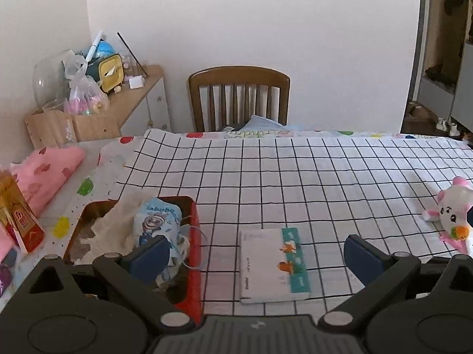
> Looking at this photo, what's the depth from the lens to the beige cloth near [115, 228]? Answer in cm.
That's 30.8 cm.
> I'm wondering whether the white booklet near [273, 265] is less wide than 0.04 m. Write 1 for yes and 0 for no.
0
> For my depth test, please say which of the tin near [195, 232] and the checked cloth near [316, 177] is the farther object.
I think the checked cloth.
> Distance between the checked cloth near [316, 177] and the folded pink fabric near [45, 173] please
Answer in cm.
roughly 62.5 cm
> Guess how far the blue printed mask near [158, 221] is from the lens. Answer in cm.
It's 31.3 cm away.
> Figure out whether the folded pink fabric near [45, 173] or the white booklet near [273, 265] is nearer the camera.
The white booklet is nearer the lens.
